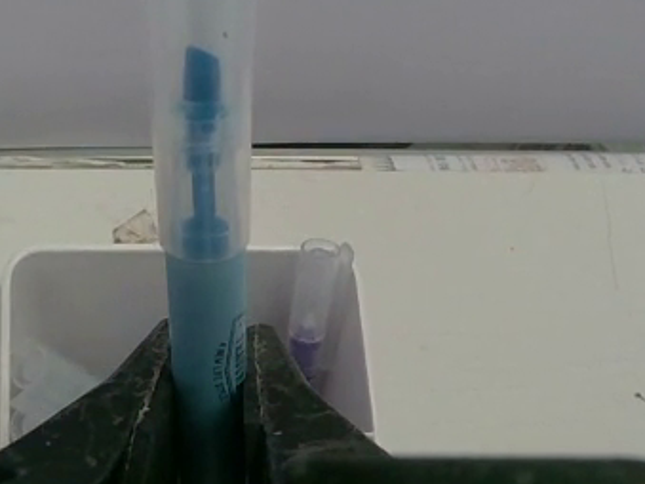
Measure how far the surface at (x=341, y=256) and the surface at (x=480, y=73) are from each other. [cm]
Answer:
About 31.8 cm.
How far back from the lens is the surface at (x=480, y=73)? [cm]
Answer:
49.2 cm.
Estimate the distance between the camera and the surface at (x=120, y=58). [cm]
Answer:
The depth is 41.1 cm.
